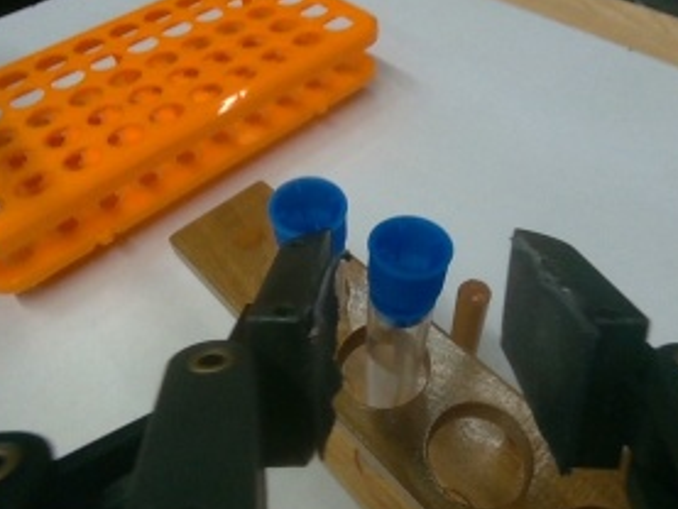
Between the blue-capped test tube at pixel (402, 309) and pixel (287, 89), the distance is 21 centimeters.
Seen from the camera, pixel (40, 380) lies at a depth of 24 centimeters.
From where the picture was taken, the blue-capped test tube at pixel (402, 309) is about 11 centimeters away.
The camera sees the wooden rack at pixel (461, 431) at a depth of 12 centimeters.
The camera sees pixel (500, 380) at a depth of 12 centimeters.
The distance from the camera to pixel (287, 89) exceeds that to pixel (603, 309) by 21 centimeters.
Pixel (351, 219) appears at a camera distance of 27 centimeters.
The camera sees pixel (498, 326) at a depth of 23 centimeters.
